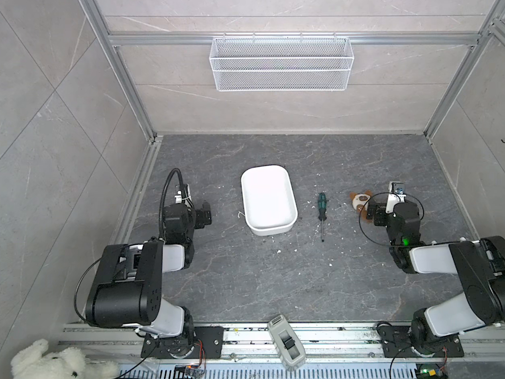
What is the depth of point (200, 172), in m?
1.103
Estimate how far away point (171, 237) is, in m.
0.732
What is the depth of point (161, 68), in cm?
102.8
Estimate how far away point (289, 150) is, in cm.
117.7
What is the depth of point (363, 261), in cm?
89.1
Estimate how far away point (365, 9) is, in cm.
87.7
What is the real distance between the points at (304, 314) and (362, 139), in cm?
71.2
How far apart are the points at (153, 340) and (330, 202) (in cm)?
64.5
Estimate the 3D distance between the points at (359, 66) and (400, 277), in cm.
69.9
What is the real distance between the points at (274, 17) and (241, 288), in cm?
81.0
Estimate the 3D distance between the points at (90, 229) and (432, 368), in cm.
101.3
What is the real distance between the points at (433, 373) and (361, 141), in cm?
77.5
